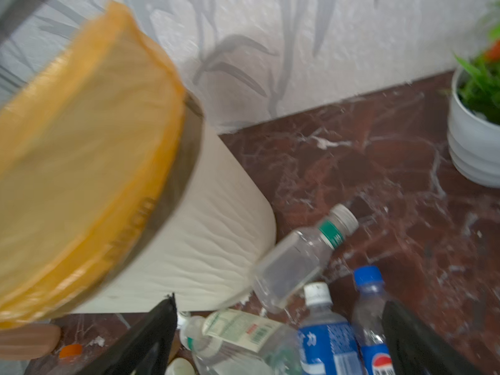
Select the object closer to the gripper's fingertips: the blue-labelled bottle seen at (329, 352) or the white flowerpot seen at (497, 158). the blue-labelled bottle
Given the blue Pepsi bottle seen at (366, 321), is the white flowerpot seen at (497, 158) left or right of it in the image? right
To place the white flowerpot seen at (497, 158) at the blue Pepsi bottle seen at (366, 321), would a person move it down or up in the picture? down
